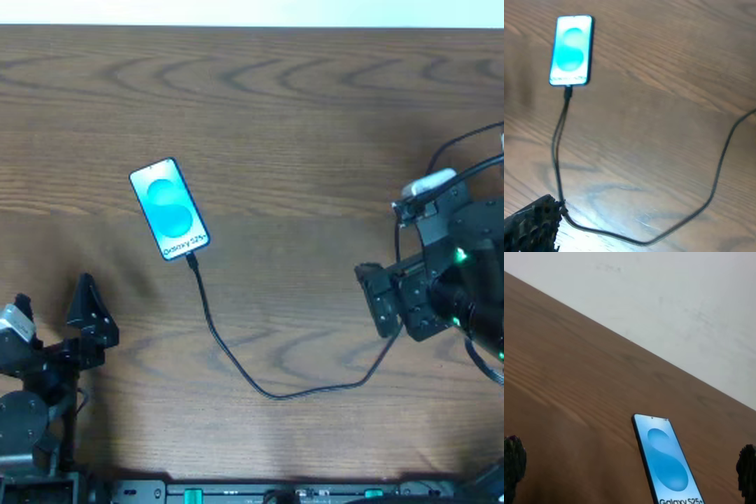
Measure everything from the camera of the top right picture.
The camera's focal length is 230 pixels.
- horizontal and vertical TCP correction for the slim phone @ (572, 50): 0.181 meters to the left; 0.019 meters up
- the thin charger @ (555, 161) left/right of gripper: left
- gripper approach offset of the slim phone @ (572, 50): 0.392 meters
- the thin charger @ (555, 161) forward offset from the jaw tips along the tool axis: 0.261 meters
